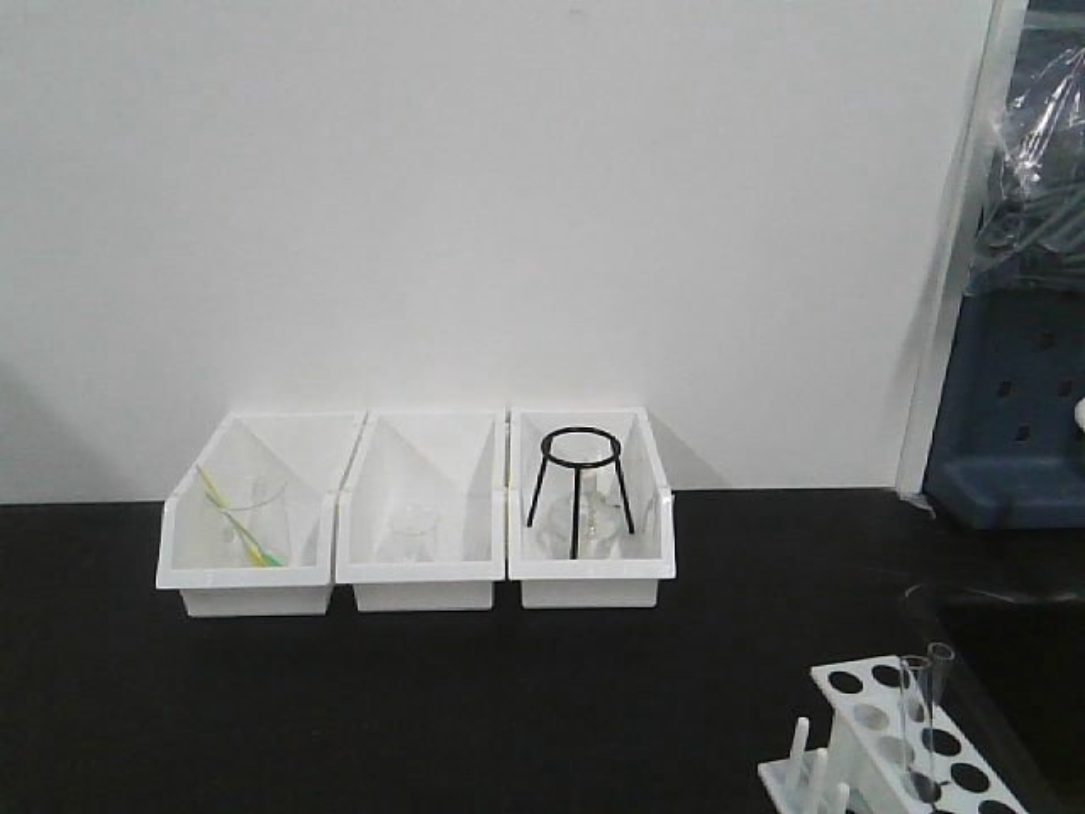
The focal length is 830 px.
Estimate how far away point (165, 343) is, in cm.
91.3
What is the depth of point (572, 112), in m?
0.820
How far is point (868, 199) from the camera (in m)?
0.873
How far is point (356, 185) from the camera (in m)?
0.842
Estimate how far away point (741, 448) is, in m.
0.971
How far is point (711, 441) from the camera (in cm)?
97.0
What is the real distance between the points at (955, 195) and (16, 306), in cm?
98.6
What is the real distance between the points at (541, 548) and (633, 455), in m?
0.153
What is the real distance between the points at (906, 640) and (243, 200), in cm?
77.4
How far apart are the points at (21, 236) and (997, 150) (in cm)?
97.3
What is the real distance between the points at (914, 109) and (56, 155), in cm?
85.1
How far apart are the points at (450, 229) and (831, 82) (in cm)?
40.6
